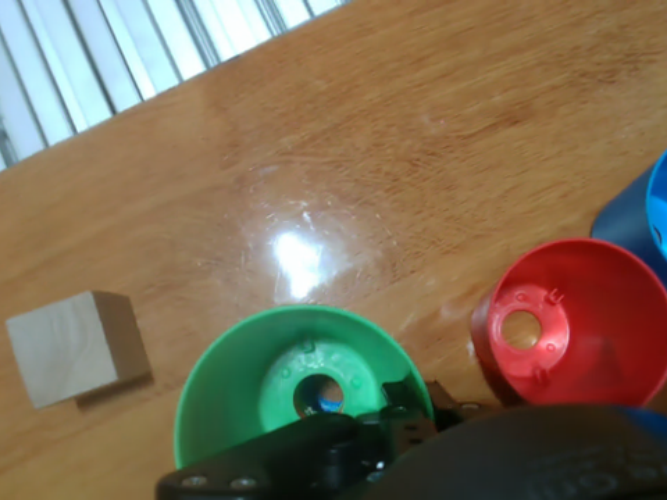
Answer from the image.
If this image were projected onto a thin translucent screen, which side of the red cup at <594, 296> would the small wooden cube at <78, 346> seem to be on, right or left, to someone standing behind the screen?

Right

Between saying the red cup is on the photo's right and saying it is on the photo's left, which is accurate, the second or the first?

The first

